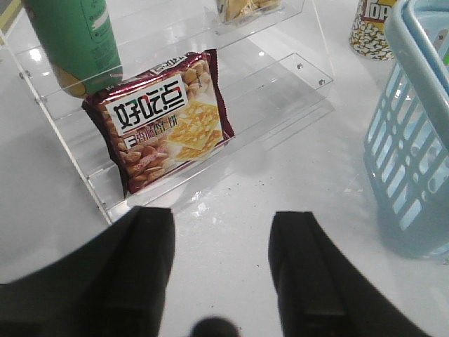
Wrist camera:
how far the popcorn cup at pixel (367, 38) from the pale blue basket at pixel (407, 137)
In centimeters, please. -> 27.8 centimeters
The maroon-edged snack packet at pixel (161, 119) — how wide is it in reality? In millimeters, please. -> 134 millimeters
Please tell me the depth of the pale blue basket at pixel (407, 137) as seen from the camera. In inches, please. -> 12.9 inches
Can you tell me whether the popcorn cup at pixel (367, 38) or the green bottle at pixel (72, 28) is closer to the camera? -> the green bottle
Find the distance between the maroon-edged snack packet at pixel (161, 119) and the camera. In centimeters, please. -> 35.0 centimeters
